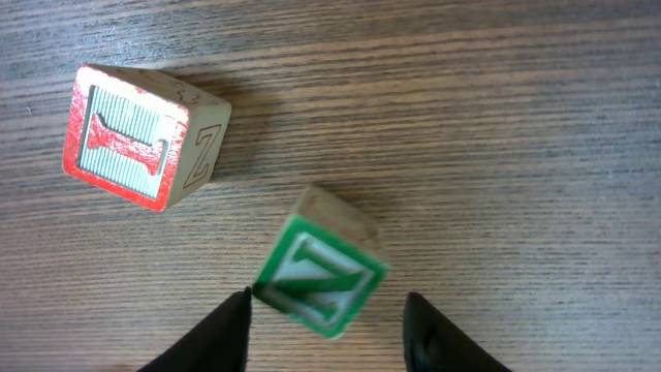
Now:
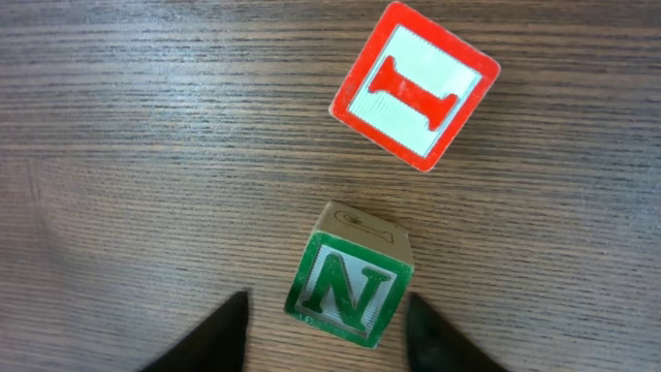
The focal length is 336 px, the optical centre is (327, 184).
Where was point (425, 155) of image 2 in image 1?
[155, 197]
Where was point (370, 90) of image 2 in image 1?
[90, 146]
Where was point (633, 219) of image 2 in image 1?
[411, 211]
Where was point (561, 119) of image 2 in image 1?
[325, 130]
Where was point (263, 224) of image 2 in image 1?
[97, 263]
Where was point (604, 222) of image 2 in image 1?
[388, 217]
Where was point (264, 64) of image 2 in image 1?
[52, 116]
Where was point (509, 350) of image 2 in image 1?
[342, 341]
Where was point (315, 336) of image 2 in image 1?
hidden
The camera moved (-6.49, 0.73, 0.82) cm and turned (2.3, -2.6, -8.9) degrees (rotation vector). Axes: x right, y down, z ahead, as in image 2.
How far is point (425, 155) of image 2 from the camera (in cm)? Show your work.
Same point in image 1: (155, 197)
Lens distortion: small
Corrected for the turn = (155, 197) rotated by (-2.3, 2.6, 8.9) degrees = (173, 185)
Parallax in x = 173 - 425 = -252 px
Pixels from centre = 173 - 327 = -154 px
Depth = (focal length * move right - pixels from centre * move ahead) / parallax = (336 * (-6.49) - (-154) * 0.82) / (-252) = (-2180.64 - (-126.28)) / (-252) = -2054.36 / (-252) = 8.2 cm
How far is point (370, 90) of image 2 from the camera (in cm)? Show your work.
Same point in image 1: (90, 146)
Lens distortion: small
Corrected for the turn = (90, 146) rotated by (-2.3, 2.6, 8.9) degrees = (121, 127)
Parallax in x = 121 - 370 = -249 px
Pixels from centre = 121 - 327 = -206 px
Depth = (focal length * move right - pixels from centre * move ahead) / parallax = (336 * (-6.49) - (-206) * 0.82) / (-249) = (-2180.64 - (-168.92)) / (-249) = -2011.72 / (-249) = 8.1 cm
